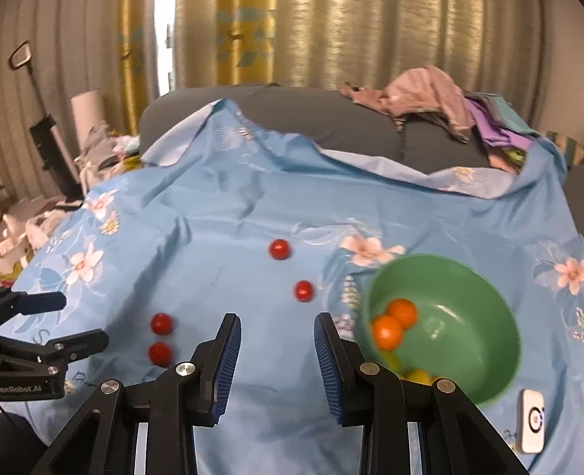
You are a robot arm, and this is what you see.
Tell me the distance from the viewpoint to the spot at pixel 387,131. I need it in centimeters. around 61.1 centimeters
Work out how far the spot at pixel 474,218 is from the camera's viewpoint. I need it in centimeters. around 50.6 centimeters
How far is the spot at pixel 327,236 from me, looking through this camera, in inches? around 16.1 inches
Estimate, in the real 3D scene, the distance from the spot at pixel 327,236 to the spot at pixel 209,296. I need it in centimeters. around 20.1 centimeters
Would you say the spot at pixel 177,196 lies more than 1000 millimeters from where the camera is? no
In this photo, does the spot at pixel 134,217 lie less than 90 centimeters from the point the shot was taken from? yes
